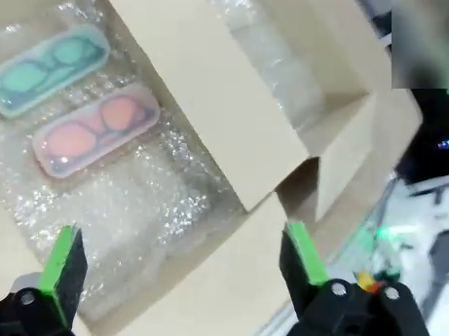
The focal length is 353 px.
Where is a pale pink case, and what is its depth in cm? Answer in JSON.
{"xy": [96, 131], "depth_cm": 42.3}
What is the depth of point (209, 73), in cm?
41.0
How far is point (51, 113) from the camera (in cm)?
41.1
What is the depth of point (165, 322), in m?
0.287
